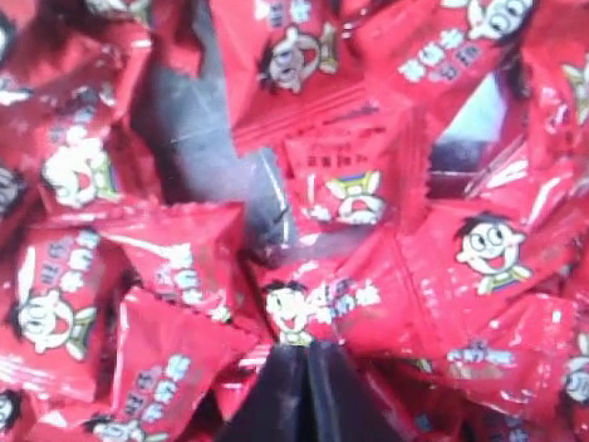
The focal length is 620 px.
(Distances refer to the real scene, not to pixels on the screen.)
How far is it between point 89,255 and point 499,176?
0.283 feet

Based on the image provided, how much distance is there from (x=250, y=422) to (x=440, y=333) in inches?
2.28

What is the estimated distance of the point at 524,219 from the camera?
0.122 metres

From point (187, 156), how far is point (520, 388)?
8.7cm

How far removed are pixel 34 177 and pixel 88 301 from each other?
0.090 feet

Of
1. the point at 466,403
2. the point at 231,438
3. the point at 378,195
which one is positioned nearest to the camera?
the point at 231,438

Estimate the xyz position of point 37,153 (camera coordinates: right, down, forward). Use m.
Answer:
(-0.051, -0.013, 0.124)

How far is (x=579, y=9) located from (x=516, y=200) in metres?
0.037

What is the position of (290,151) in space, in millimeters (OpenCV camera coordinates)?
(-1, -14, 122)

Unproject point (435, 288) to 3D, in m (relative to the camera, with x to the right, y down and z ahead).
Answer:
(0.030, 0.014, 0.129)

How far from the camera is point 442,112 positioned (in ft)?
0.417

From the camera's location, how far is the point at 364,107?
126mm

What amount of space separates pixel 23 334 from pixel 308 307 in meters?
0.059

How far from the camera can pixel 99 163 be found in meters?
0.122

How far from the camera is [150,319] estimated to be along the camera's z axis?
0.429 feet

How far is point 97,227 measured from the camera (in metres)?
0.128

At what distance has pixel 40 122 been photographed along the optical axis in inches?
4.87

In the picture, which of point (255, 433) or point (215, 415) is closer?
point (255, 433)

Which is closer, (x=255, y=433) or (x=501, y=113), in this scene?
(x=255, y=433)

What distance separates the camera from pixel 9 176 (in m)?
0.125

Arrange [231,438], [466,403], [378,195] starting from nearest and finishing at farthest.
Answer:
[231,438] < [378,195] < [466,403]

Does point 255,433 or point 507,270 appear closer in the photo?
point 255,433

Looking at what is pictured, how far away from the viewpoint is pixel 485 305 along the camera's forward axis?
0.423 ft
